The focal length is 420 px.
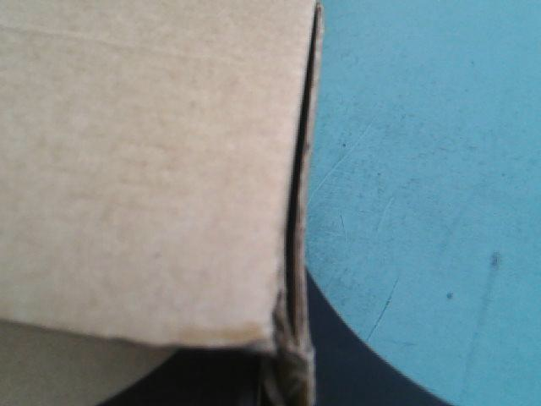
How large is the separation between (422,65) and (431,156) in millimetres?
73

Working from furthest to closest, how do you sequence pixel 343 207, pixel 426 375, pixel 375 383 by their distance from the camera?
pixel 343 207 > pixel 426 375 > pixel 375 383

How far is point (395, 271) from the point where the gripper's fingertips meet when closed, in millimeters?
159

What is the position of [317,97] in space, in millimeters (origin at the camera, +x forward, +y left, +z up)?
(299, -34, 61)

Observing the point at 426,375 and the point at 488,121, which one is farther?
the point at 488,121

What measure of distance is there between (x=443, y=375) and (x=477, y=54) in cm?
22.5

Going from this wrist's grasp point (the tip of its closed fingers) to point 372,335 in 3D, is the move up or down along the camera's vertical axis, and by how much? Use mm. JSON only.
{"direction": "down", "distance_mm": 57}

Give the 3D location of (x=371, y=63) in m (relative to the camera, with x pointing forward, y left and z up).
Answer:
(0.312, -0.076, 0.089)

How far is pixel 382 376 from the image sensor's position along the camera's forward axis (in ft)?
0.227

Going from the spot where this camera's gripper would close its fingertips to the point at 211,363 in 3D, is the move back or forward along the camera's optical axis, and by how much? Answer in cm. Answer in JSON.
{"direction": "back", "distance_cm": 4.9}

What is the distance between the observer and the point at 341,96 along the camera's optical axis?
30.2 cm

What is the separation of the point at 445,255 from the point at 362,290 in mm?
58

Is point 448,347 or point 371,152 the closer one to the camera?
point 448,347

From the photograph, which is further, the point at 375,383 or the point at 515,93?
the point at 515,93

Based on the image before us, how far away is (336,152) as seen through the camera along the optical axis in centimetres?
28.8

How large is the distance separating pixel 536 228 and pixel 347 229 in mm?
120

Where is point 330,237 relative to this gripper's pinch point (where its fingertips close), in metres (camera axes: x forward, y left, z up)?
(0.145, -0.038, -0.002)

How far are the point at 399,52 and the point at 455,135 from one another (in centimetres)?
7.6

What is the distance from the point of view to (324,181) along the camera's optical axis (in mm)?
281

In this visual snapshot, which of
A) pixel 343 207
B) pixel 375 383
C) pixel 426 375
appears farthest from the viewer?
pixel 343 207

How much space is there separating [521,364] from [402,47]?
22.3 centimetres

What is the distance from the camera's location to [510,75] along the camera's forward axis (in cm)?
30.7

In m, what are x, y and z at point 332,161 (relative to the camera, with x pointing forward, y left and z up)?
(0.285, -0.043, 0.015)

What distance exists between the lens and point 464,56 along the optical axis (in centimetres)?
31.3

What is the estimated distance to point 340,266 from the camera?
261 millimetres

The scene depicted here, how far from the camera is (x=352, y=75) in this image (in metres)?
0.308

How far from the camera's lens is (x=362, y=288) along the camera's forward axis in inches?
10.11
